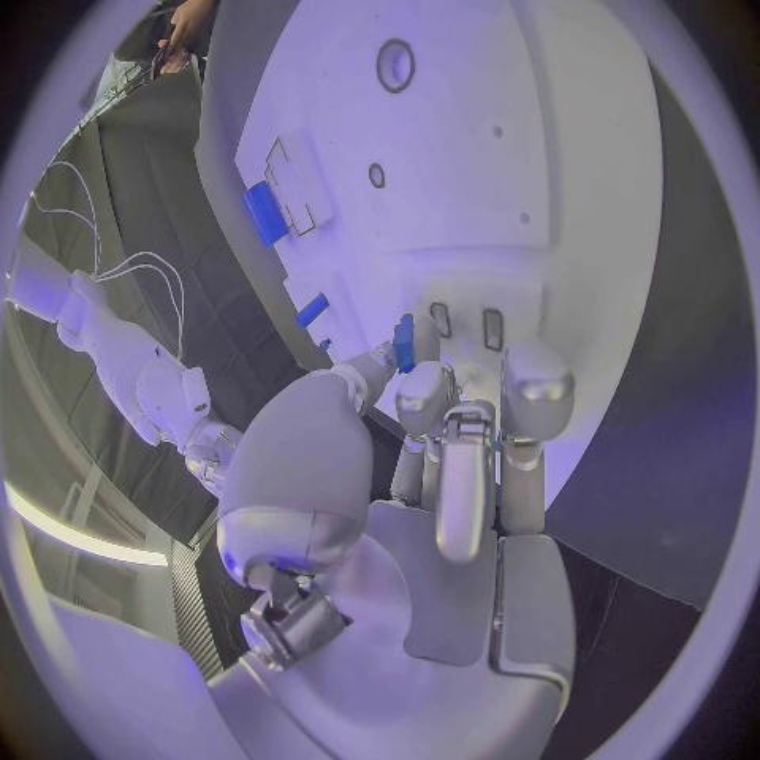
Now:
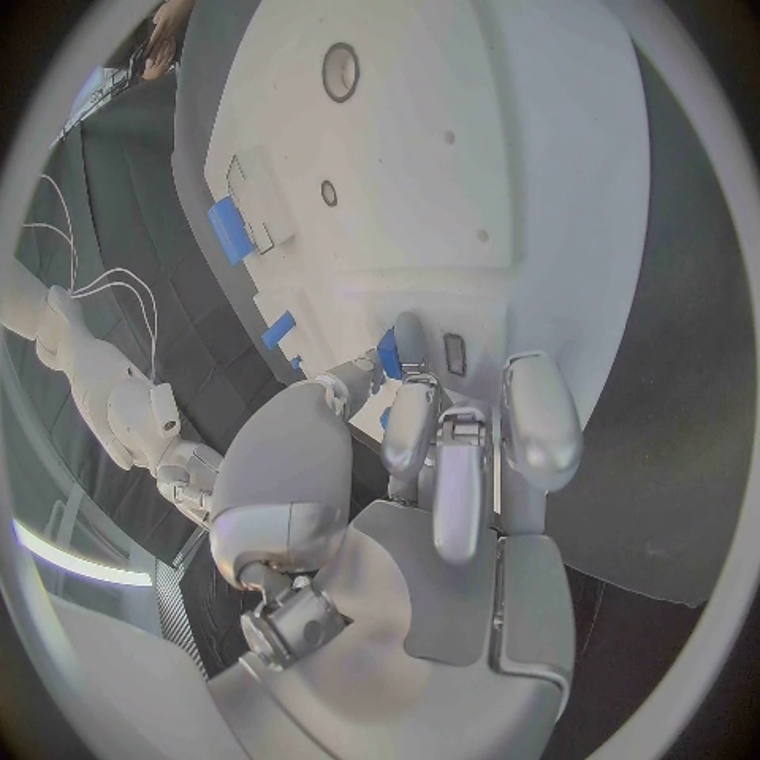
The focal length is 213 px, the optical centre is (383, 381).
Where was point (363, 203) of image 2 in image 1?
[411, 185]
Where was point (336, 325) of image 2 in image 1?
[372, 305]
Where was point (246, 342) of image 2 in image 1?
[268, 330]
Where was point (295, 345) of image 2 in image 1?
[326, 328]
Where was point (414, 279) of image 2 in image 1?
[456, 258]
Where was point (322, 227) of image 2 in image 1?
[366, 208]
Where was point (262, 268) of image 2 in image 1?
[295, 251]
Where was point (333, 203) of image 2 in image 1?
[380, 185]
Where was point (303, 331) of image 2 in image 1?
[336, 313]
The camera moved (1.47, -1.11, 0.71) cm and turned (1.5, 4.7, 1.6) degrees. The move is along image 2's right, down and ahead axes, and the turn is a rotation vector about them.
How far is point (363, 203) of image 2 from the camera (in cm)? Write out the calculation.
Same point in image 1: (411, 185)
Lens distortion: too large to triangulate
Estimated depth ~ 9.2 cm
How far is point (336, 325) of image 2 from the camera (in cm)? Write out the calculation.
Same point in image 1: (372, 305)
Lens distortion: too large to triangulate
Estimated depth ~ 18.8 cm
